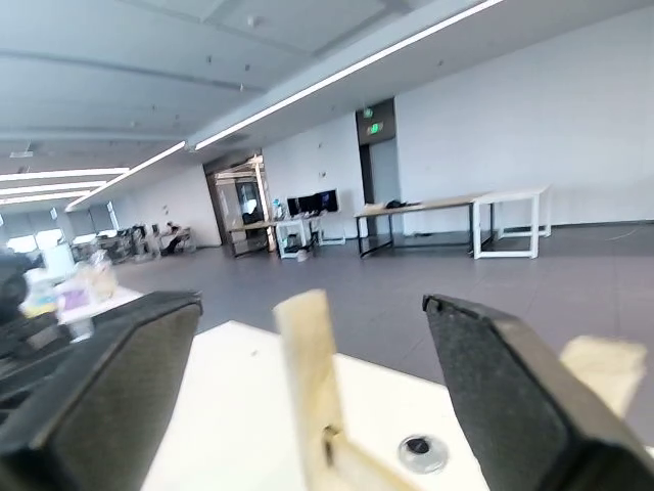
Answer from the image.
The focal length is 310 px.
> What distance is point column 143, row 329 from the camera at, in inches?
Roughly 2.7 inches
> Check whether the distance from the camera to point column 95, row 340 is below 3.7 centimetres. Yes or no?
No
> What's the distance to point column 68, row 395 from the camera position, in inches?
Roughly 2.0 inches
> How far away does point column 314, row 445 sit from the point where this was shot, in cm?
Roughly 21.3 centimetres
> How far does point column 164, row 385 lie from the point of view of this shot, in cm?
Roughly 7.7 centimetres
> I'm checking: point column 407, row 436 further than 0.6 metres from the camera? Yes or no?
No
